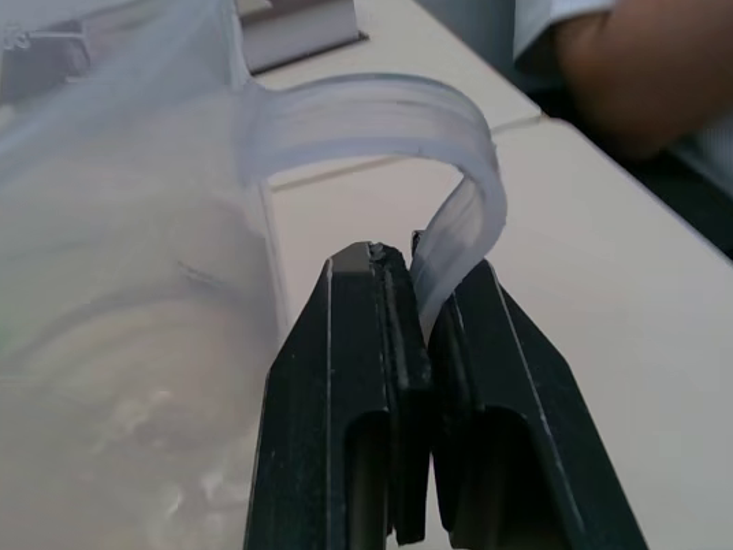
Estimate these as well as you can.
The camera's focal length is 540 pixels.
1. Report the depth value at point (465, 348). Report lengths in millimeters.
64
2. What's the distance to point (419, 494) from the camera position (millimeters)?
64
3. From the camera, how far is point (553, 356) (millimeters)?
63
